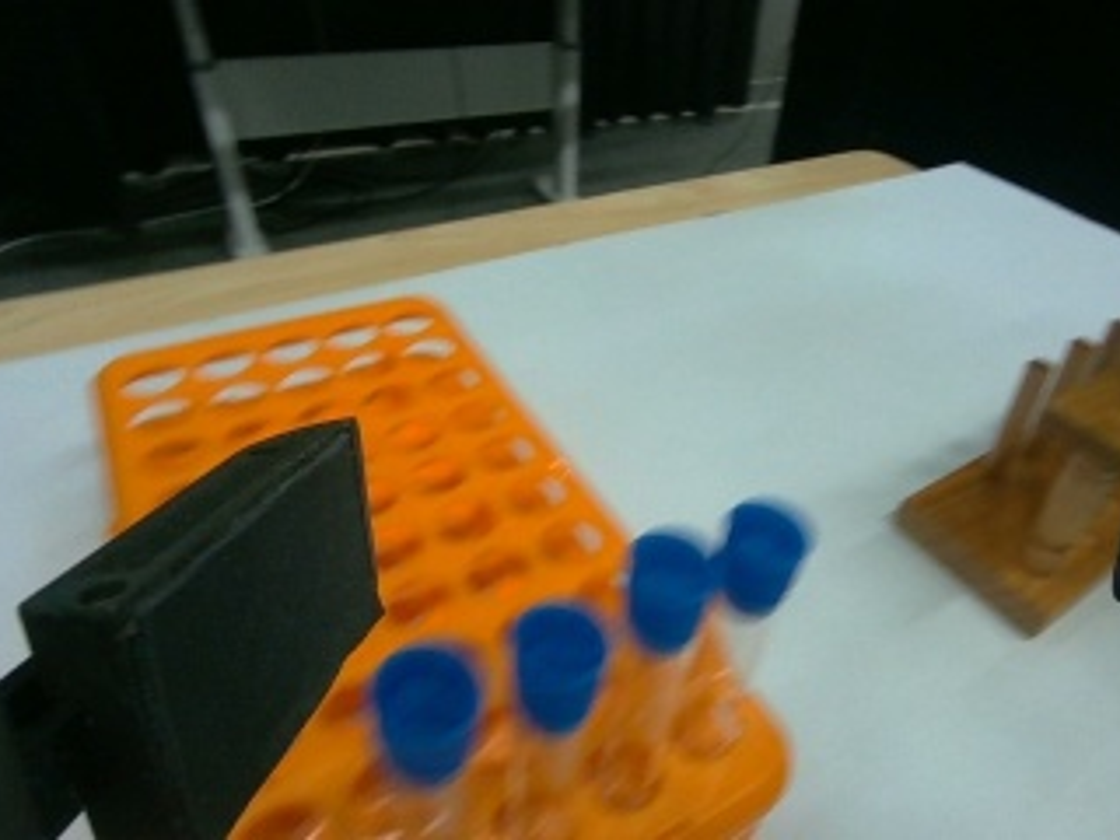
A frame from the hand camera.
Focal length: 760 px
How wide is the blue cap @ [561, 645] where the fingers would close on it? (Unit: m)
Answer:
Probably around 0.013 m.
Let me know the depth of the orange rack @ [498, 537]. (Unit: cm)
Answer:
22.3 cm or so.
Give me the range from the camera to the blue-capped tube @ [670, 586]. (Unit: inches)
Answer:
5.0 in.
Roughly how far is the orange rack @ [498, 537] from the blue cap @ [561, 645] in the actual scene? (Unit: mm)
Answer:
About 110 mm.
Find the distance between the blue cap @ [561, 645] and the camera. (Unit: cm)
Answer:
It's about 11.9 cm away.
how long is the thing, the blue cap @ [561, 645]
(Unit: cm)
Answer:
About 2.0 cm.
